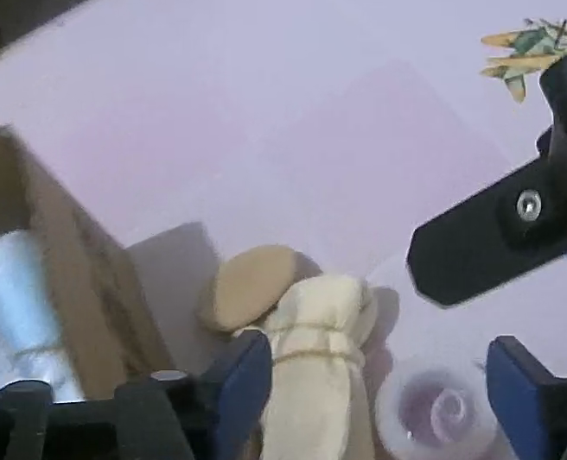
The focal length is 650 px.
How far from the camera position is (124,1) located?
426 mm

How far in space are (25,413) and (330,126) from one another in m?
0.251

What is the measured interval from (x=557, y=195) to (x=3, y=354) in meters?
0.242

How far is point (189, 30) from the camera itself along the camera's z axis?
15.27 inches

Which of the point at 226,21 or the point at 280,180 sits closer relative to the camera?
the point at 280,180

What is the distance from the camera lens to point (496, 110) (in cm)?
29.5

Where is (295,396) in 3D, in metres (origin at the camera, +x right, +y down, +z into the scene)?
(0.003, 0.057, 0.219)

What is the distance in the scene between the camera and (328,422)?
21.2 centimetres

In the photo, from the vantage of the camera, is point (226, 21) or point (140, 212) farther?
point (226, 21)

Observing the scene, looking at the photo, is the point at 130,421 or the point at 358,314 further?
the point at 358,314

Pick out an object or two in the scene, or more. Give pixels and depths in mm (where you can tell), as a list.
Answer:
- small white tape roll (440, 418): 227 mm
- cardboard box (73, 231)

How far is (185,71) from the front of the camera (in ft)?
1.218

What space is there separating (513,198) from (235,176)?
23.7 cm

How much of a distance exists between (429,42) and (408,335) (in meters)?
0.159

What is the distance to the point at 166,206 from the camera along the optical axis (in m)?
0.329

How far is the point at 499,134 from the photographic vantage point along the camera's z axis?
289mm

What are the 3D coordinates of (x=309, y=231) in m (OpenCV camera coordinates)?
(0.012, 0.001, 0.297)

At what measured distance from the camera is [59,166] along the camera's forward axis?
0.368 meters
